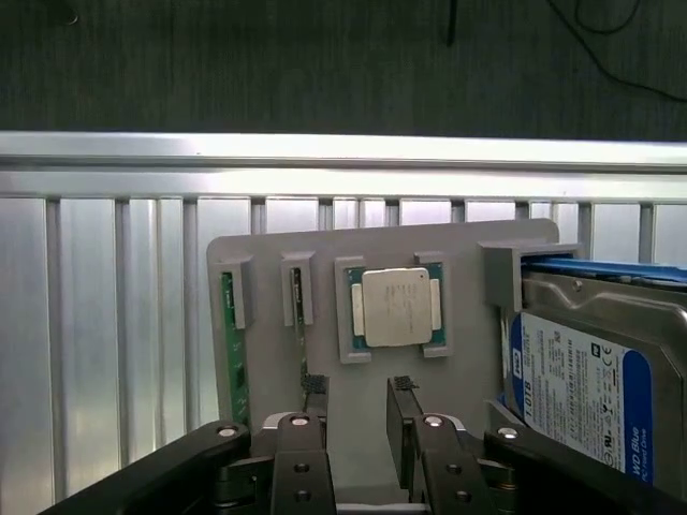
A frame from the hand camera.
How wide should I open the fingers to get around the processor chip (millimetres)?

38 millimetres

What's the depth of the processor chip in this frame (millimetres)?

235 millimetres

